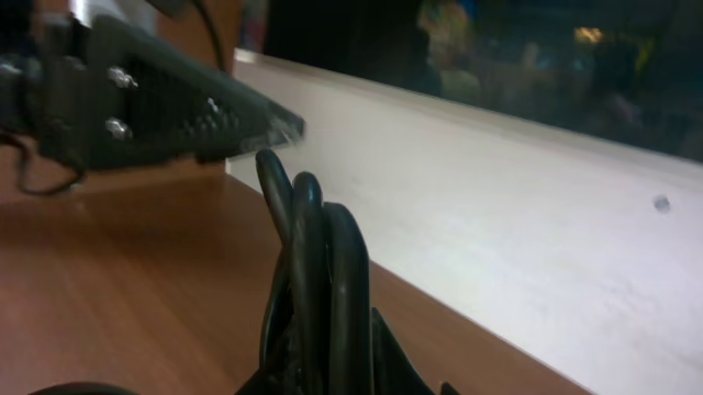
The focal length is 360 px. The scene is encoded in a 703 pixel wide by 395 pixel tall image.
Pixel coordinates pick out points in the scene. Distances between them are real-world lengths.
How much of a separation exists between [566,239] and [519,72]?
0.305m

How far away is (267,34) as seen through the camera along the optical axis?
1049 mm

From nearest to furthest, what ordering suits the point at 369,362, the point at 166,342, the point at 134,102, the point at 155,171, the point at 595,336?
1. the point at 369,362
2. the point at 134,102
3. the point at 166,342
4. the point at 595,336
5. the point at 155,171

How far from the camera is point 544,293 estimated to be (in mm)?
616

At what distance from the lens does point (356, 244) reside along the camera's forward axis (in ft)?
0.241

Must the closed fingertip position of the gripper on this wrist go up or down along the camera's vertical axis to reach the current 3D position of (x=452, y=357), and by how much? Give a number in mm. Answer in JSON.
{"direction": "down", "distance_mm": 242}

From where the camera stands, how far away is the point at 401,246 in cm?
79.3

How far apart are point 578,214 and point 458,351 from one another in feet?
1.004

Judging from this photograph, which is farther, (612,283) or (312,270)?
(612,283)

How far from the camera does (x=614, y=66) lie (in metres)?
0.555

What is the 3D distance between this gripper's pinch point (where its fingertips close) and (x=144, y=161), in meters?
0.123

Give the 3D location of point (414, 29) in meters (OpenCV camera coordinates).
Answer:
(0.141, -0.356, 0.757)

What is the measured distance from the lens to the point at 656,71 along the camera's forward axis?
0.526 meters

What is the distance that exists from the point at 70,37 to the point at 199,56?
3.045 feet

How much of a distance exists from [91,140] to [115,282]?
0.577 metres

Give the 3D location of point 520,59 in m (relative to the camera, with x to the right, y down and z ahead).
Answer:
(0.309, -0.246, 0.638)

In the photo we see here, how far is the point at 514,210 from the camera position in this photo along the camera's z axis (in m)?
0.626

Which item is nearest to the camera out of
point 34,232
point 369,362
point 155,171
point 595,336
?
point 369,362

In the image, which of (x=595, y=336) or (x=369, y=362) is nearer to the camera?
(x=369, y=362)

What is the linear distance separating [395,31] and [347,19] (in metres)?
0.147

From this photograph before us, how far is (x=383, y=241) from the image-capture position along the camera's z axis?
2.700 feet

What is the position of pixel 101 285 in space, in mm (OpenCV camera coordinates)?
(-422, 154, 605)

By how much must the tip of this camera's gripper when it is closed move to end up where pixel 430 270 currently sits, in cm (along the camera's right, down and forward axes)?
(17.3, 12.3, 66.2)

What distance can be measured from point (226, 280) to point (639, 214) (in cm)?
69.2

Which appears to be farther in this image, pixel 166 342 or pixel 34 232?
pixel 34 232

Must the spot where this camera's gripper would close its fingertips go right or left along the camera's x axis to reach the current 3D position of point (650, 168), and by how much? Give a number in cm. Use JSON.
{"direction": "right", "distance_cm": 43.1}

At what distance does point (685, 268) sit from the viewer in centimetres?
49.2
